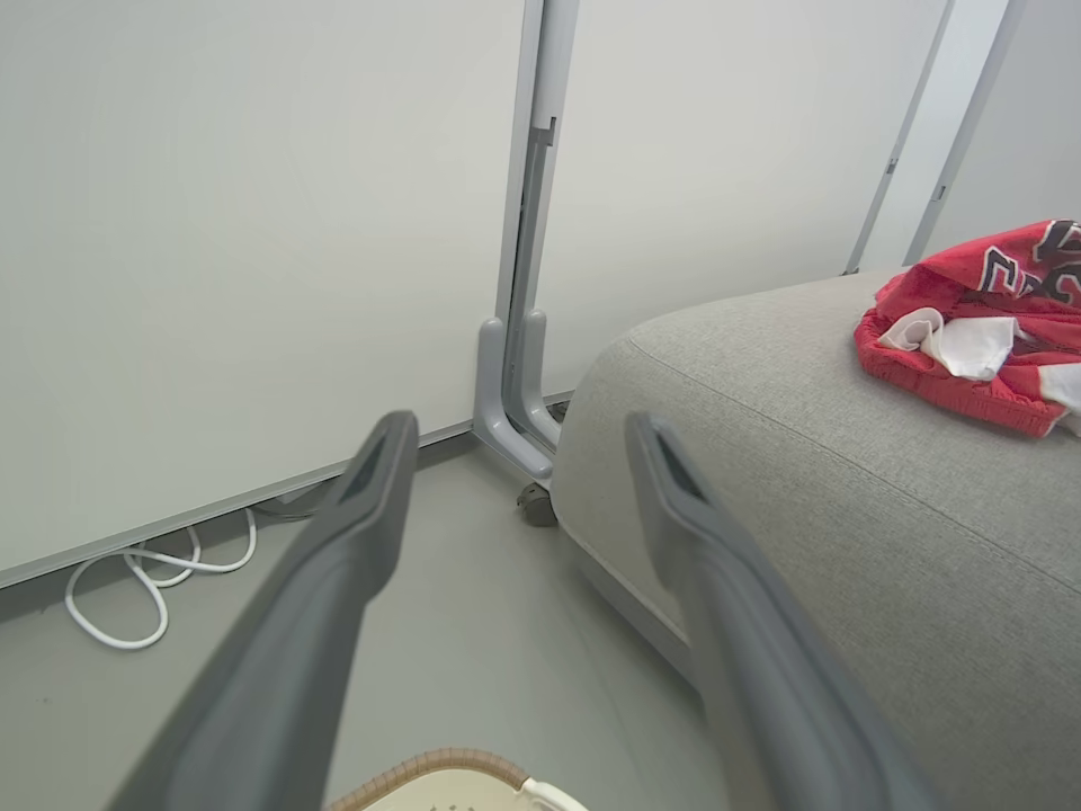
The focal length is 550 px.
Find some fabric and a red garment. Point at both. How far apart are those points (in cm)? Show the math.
Fabric: at (1020, 572), depth ≈ 30.4 cm
Red garment: at (1030, 274), depth ≈ 37.1 cm
Difference in the image plane ≈ 19.7 cm
Depth difference = 37.1 - 30.4 = 6.7 cm
Straight-line distance = sqrt(difference in the image plane^2 + depth difference^2) = sqrt(19.7^2 + 6.7^2) = 20.8 cm
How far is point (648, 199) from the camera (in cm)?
86.5
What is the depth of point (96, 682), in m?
0.514
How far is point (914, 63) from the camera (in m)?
1.172
